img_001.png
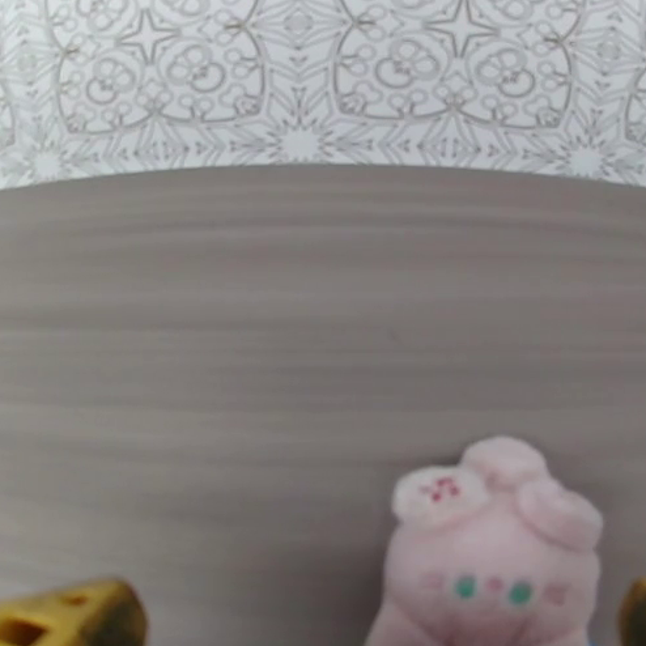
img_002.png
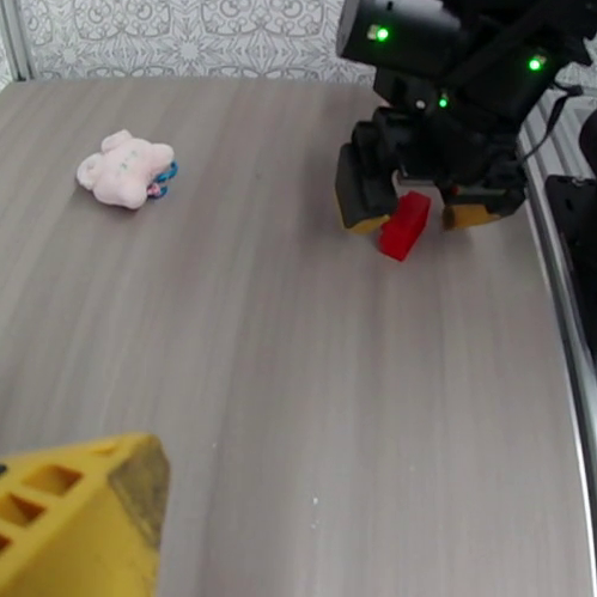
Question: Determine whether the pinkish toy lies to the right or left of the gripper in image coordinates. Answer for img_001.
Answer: Right.

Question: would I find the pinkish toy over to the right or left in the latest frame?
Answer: Left.

